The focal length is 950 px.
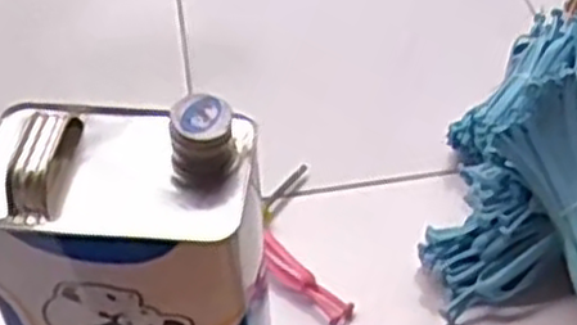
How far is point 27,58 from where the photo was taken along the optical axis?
4.607 feet

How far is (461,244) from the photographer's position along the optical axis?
770 millimetres

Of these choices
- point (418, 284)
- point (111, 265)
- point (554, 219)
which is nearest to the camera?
point (111, 265)

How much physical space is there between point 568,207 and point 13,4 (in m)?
0.885

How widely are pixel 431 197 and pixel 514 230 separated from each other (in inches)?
4.91

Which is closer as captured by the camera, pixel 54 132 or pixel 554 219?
pixel 54 132

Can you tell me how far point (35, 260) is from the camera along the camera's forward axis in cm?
57.0

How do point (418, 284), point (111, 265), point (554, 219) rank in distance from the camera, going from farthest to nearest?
1. point (418, 284)
2. point (554, 219)
3. point (111, 265)

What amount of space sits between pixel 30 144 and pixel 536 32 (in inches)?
21.93

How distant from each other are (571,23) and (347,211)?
30.1cm

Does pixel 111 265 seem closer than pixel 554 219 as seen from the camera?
Yes

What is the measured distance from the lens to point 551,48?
35.80 inches

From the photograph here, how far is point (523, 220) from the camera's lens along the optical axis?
75.0cm

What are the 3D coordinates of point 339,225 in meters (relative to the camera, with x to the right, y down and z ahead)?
(0.046, 0.056, 0.844)

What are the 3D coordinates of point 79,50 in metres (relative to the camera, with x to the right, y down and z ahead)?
(-0.302, -0.162, 1.381)

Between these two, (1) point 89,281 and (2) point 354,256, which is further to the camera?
(2) point 354,256

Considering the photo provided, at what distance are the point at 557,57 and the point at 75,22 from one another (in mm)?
710

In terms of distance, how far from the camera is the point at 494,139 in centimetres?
73.9

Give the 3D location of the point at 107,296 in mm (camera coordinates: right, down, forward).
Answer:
(-111, 81, 593)

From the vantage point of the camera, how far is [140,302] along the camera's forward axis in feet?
1.953

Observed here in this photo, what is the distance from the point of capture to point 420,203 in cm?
85.9

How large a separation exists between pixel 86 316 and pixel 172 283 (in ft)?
0.239

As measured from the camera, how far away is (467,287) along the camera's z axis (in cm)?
76.3
